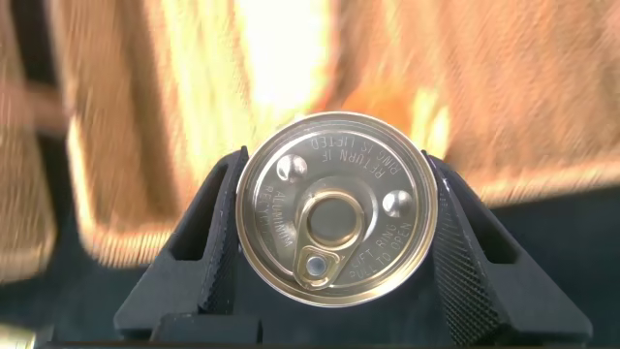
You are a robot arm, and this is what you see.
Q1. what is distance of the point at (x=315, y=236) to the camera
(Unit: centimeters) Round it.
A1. About 11 cm

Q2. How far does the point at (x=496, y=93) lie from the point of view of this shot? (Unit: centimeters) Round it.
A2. About 25 cm

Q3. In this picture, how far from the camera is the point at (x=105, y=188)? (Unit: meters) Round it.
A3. About 0.20 m

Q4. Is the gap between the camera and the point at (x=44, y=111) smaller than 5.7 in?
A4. No

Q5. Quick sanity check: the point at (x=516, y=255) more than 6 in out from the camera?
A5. No

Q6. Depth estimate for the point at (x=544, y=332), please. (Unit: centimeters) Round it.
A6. About 7 cm

